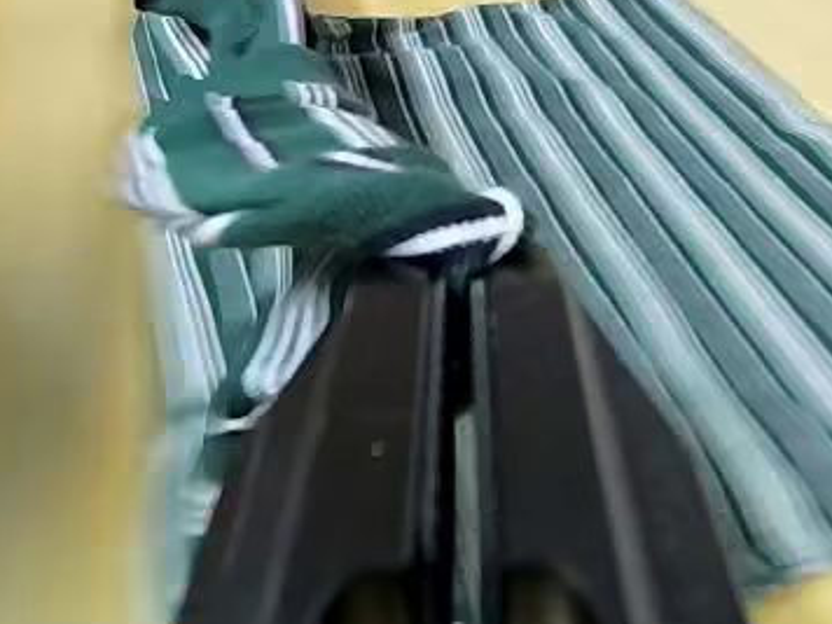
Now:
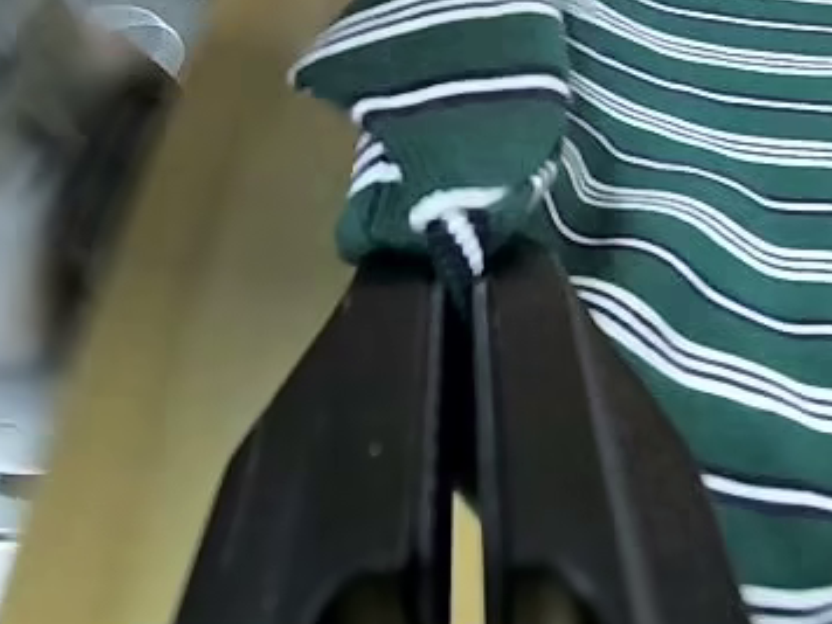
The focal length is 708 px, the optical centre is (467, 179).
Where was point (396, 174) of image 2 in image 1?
moved
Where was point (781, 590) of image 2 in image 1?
out of view
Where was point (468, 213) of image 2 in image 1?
moved
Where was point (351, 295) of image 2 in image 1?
on the gripper
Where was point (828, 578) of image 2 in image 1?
out of view
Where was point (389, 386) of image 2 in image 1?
on the gripper
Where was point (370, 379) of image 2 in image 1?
on the gripper
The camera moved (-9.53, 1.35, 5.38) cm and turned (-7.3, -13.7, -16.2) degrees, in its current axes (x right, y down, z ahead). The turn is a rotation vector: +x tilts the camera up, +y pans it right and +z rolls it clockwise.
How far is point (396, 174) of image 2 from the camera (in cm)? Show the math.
In image 1: it moved, so can't triangulate
Estimated depth ≈ 8.4 cm
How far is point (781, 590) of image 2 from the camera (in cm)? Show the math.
In image 1: out of view, so can't triangulate
Estimated depth ≈ 12.1 cm
